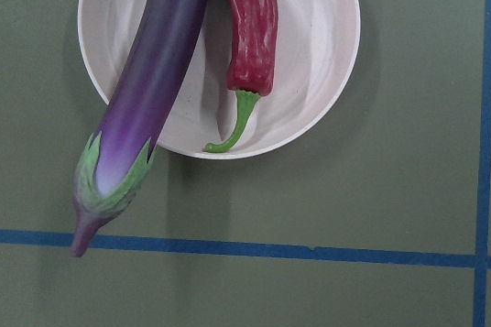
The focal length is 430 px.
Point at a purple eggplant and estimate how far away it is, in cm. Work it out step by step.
Location: (114, 165)
Opposite edges: (117, 86), (172, 106)
Apparent size = √((172 - 117)² + (106 - 86)²) = 59 px
Real size ≈ 3.6 cm
Distance from the camera = focal length · real size / apparent size = 430 · 3.6 / 59 = 26.2 cm
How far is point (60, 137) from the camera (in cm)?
32.0
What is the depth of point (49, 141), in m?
0.320
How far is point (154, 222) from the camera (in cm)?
32.1
